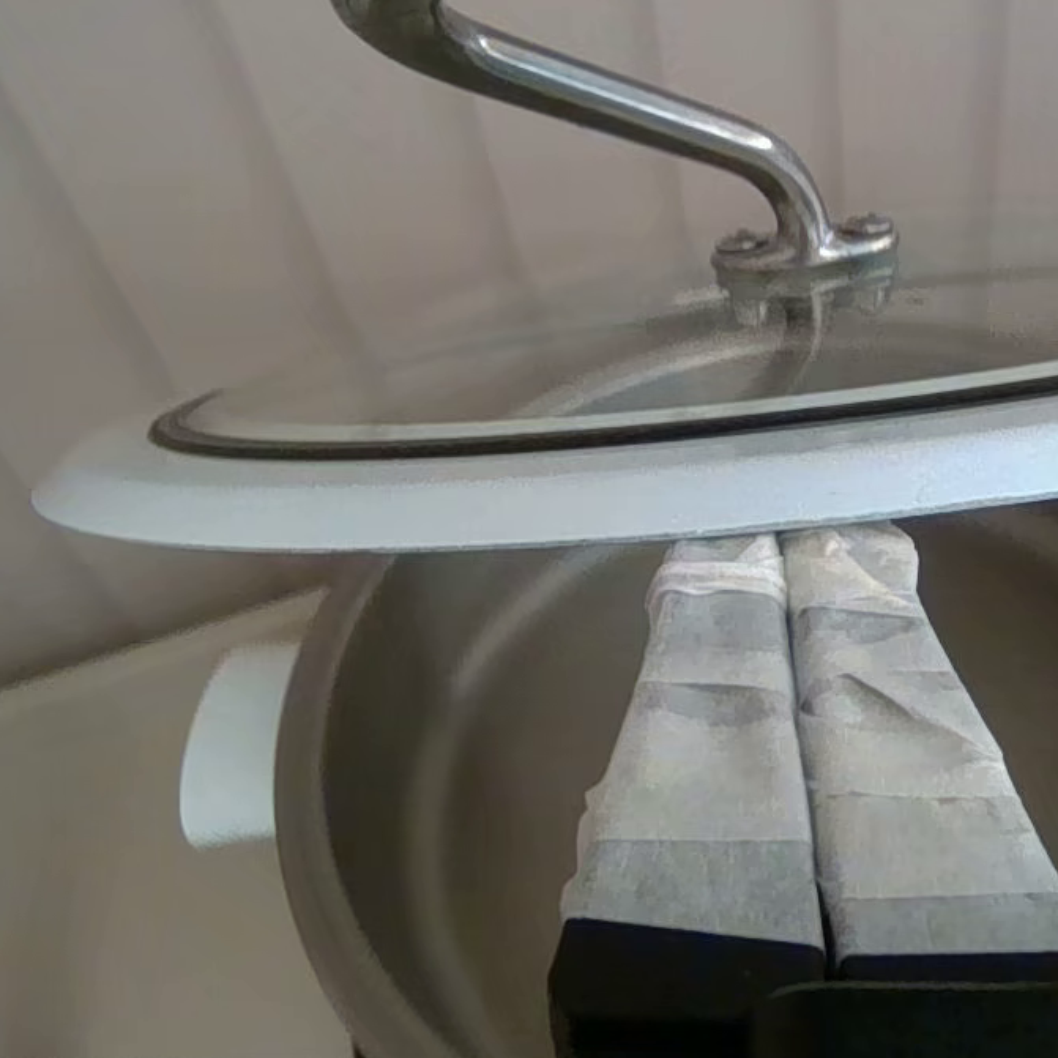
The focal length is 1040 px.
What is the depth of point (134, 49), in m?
0.387
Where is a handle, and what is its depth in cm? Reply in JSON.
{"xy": [232, 737], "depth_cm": 32.8}
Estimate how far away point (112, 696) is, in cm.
46.1
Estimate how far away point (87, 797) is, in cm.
43.9
